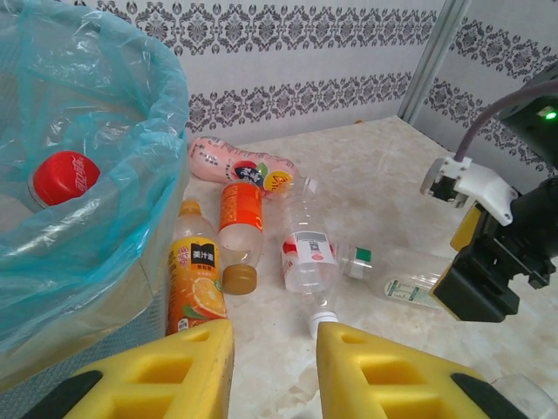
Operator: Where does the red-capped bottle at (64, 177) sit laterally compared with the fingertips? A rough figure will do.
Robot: Left 4 inches.
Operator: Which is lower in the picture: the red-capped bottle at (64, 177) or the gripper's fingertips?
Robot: The gripper's fingertips.
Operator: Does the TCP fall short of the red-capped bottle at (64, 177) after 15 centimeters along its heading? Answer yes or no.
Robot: No.
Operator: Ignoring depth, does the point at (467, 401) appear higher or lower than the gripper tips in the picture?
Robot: Lower.
